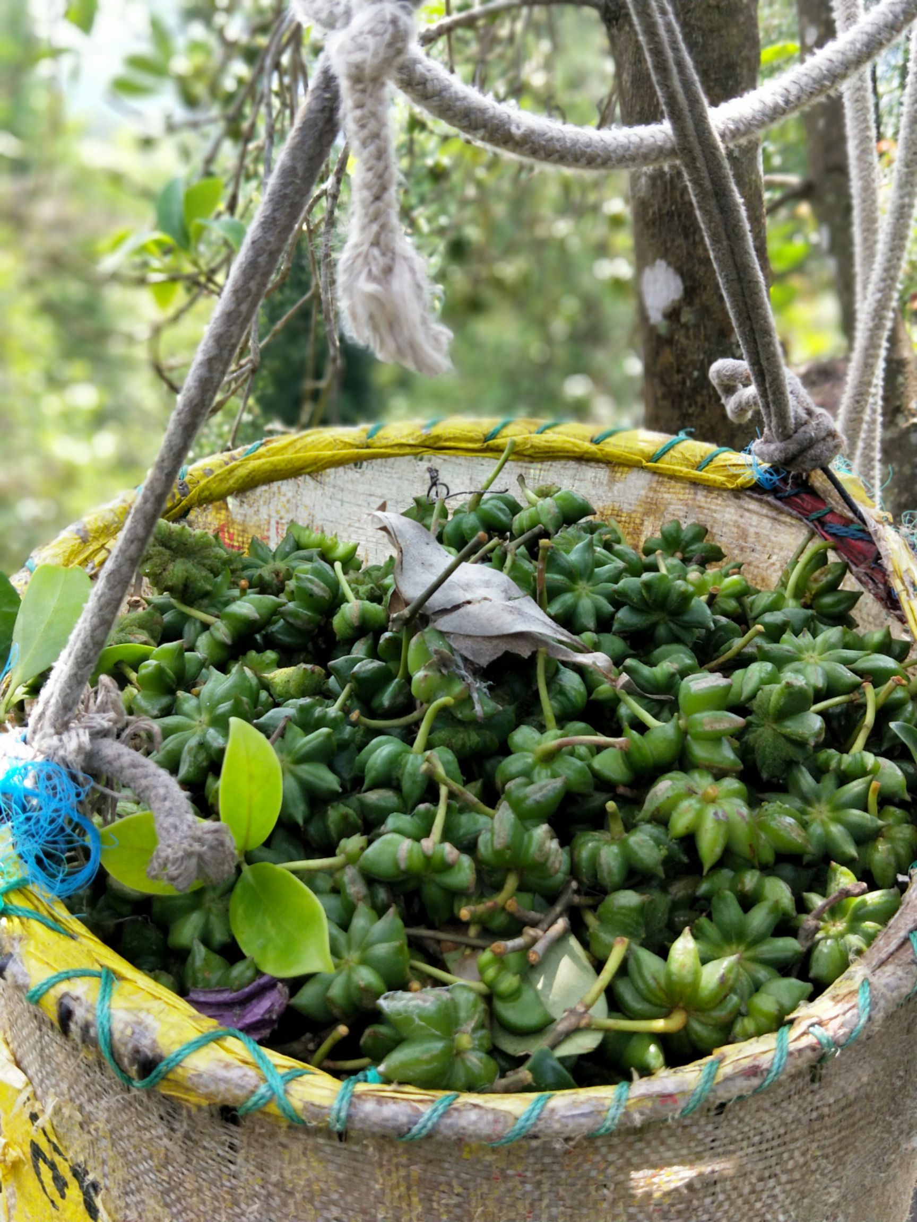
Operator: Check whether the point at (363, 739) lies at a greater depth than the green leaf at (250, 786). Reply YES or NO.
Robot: YES
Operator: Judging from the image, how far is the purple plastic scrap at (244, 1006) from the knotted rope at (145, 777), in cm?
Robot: 8.9 cm
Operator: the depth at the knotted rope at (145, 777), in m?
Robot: 0.603 m
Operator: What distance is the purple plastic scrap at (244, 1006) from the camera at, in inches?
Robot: 23.7 in
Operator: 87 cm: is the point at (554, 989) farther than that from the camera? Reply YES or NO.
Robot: NO
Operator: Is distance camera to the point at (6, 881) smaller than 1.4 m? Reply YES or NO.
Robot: YES
